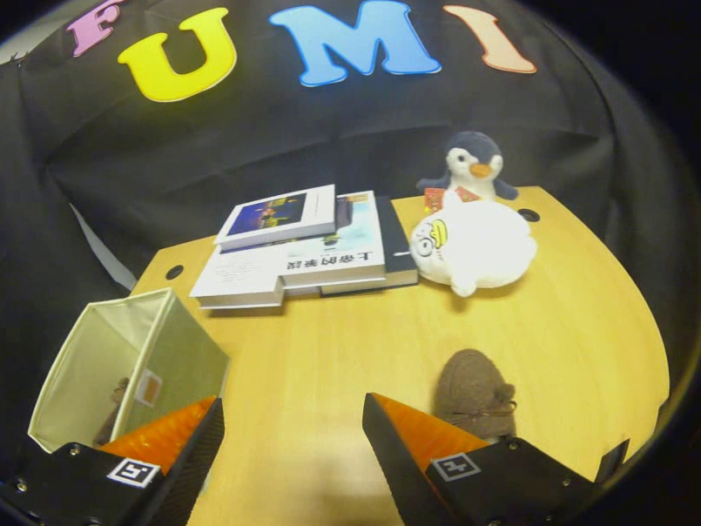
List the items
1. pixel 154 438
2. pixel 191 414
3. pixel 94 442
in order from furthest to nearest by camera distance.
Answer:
pixel 94 442 → pixel 191 414 → pixel 154 438

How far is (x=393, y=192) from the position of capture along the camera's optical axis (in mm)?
768

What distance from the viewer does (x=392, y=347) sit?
0.371 m

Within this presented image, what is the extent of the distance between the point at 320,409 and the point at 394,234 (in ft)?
1.160

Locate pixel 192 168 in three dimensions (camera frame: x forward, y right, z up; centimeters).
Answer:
(67.4, -42.1, 31.9)

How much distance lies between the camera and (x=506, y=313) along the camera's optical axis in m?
0.379

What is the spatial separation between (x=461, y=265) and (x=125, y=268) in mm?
1166

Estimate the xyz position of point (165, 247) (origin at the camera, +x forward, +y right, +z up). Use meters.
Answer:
(0.834, -0.628, 0.076)

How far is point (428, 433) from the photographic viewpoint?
0.092 meters

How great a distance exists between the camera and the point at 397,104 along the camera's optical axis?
0.590 meters

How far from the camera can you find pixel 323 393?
32.5 centimetres

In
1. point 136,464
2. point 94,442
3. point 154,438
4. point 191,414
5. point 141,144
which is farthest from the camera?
point 141,144

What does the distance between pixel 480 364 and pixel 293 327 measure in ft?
0.911

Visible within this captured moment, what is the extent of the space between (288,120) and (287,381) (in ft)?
2.153

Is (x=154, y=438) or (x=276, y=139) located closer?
(x=154, y=438)

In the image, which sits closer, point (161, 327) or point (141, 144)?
point (161, 327)

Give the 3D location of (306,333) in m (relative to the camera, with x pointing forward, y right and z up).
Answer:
(0.412, -0.063, -0.120)

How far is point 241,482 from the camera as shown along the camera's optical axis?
0.736ft

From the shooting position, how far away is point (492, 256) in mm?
372

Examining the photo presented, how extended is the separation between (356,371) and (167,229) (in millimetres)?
803

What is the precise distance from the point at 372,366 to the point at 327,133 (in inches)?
24.04

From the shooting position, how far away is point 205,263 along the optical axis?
2.121ft

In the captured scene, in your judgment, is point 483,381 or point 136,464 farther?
point 483,381
